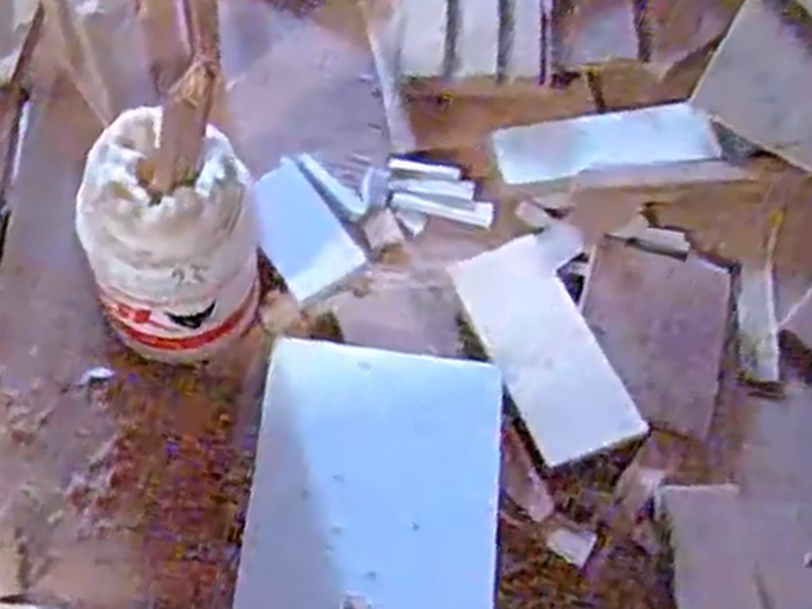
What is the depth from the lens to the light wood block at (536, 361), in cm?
54.5
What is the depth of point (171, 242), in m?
0.476
